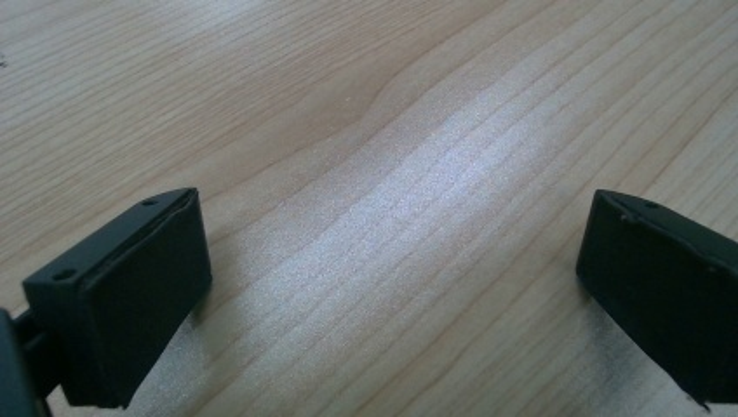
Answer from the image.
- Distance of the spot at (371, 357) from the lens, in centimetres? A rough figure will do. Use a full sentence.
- The spot at (371, 357) has a depth from the camera of 9 centimetres.
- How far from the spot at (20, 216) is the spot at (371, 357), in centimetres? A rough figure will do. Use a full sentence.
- Measured in 3D, the distance from the spot at (371, 357) to the spot at (20, 216) is 10 centimetres.
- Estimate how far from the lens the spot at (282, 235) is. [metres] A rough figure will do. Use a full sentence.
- From where the picture was taken, the spot at (282, 235) is about 0.10 metres away.
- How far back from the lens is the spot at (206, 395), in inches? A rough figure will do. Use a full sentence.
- The distance between the lens and the spot at (206, 395) is 3 inches.
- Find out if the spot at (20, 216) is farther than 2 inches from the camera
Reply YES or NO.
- YES
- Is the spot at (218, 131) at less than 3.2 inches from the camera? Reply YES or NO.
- NO
